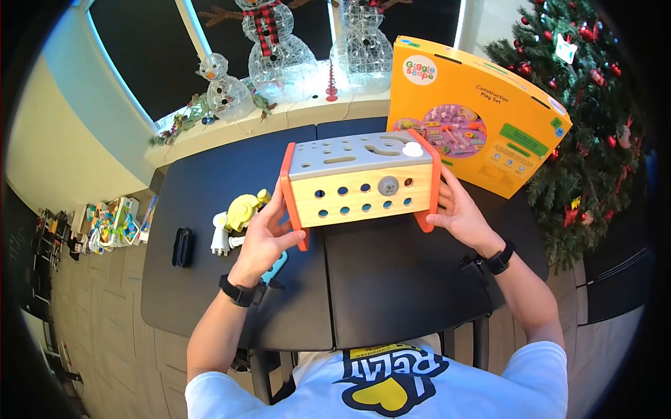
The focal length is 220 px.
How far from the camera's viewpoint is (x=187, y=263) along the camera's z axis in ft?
1.49

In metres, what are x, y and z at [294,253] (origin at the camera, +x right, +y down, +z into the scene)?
(-0.084, 0.108, 0.462)

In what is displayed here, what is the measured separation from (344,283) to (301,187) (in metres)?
0.22

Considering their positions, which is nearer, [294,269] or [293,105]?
[294,269]

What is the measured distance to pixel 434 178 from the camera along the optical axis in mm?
315

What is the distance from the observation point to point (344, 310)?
1.275 feet

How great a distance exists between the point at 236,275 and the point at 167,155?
65.03 inches

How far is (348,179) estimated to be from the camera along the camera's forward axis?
1.047 ft

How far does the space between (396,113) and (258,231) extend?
1.207ft

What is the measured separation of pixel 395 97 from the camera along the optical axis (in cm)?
39.2

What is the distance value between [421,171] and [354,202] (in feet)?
0.39

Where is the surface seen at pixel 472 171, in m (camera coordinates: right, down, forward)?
(0.360, -0.085, 0.460)

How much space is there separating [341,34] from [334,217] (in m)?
1.21

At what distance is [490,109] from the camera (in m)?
0.30

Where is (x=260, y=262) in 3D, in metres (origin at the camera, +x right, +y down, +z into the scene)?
(-0.107, 0.086, 0.300)

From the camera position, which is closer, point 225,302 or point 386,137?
point 225,302

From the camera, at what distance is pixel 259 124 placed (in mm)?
1315

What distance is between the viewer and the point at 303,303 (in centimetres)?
40.9

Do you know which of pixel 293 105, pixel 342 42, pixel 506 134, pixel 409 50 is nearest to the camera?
pixel 409 50

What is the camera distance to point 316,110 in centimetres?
129.5

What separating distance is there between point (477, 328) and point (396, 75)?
586 millimetres

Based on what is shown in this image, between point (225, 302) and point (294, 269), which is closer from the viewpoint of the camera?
point (225, 302)

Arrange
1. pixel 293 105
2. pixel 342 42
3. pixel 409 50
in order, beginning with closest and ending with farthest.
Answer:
pixel 409 50 → pixel 342 42 → pixel 293 105
